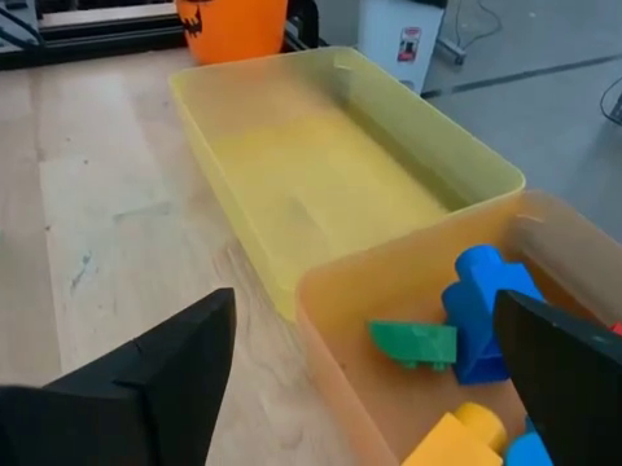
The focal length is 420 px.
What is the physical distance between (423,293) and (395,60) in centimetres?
201.2

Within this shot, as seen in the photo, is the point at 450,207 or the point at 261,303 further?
the point at 450,207

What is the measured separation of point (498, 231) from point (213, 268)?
201 millimetres

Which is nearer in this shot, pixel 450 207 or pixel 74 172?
pixel 450 207

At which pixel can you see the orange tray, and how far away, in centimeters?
[340, 338], 26.2 centimeters

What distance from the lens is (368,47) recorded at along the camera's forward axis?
2058 mm

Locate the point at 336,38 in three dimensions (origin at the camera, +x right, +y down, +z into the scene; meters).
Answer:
(0.173, -1.318, 2.820)

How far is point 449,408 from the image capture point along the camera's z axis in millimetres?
234

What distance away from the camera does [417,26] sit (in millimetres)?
1927

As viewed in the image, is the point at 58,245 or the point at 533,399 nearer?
the point at 533,399

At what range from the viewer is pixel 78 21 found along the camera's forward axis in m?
0.576

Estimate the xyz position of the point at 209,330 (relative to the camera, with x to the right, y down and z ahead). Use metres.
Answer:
(-0.021, 0.020, 0.086)

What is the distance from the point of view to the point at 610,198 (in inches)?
67.59

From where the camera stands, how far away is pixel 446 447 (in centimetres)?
19.0

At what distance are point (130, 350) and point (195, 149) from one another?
330mm

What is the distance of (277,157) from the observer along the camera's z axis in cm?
39.8

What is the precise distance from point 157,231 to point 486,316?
24.1 cm

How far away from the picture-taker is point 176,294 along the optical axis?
0.933ft
